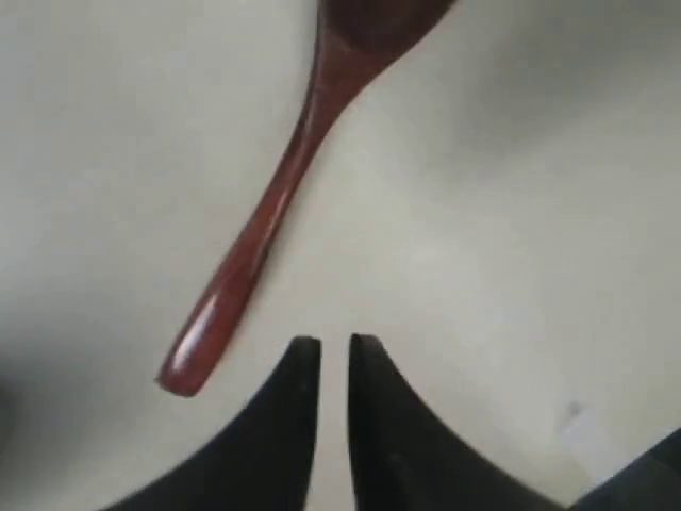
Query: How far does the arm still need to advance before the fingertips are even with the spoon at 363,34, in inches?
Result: 2.4
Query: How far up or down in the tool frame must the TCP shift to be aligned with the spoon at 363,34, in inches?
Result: up 2.9
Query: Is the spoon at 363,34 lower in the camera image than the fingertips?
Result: no
